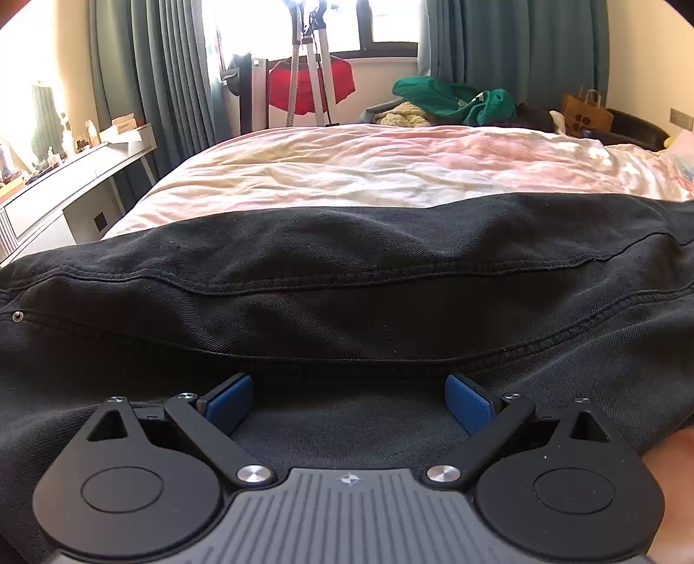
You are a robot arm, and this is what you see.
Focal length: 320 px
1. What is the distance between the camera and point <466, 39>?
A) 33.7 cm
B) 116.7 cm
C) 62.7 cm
B
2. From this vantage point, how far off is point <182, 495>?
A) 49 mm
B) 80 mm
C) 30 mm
A
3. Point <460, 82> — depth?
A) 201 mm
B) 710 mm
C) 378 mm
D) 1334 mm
D
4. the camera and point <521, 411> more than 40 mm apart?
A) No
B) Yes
B
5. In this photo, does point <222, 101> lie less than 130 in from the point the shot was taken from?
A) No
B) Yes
B
